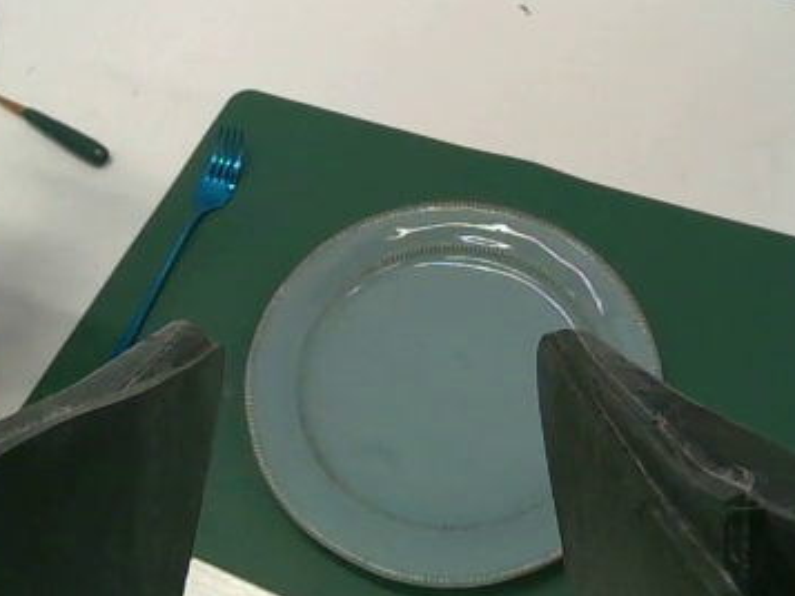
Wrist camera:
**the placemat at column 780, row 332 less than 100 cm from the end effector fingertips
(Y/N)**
Y

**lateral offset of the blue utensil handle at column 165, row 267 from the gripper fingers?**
Left by 13.7 cm

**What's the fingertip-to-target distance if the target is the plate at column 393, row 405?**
Approximately 33.2 cm

